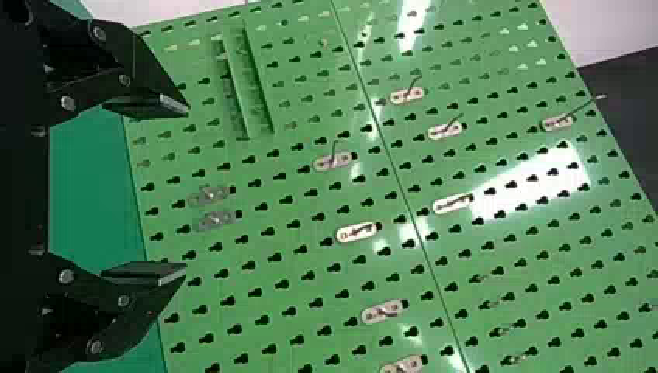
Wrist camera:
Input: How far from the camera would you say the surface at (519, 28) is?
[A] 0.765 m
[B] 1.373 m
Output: [A] 0.765 m
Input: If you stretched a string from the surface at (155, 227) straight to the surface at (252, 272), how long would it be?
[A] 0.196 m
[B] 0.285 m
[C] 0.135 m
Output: [A] 0.196 m
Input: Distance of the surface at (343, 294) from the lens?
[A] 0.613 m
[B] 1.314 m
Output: [A] 0.613 m
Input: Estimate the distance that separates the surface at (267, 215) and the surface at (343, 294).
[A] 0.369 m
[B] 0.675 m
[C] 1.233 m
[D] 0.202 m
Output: [D] 0.202 m
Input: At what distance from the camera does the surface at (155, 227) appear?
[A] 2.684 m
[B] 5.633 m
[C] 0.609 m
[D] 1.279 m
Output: [C] 0.609 m
